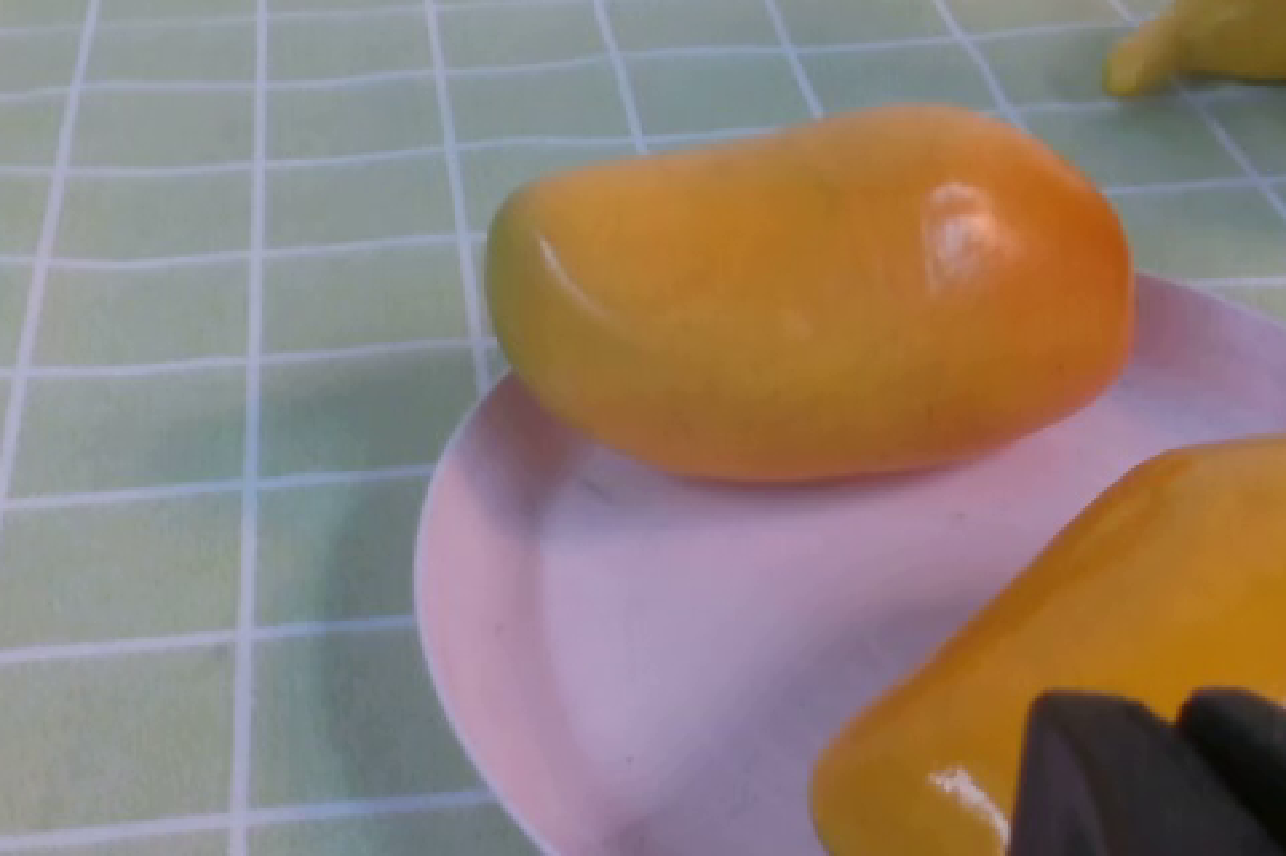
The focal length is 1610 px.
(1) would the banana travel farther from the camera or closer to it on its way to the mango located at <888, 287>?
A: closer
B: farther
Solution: A: closer
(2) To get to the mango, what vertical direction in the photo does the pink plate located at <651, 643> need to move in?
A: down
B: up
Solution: B: up
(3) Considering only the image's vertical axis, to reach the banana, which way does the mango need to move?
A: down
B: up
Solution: B: up
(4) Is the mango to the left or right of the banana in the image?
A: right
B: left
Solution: B: left
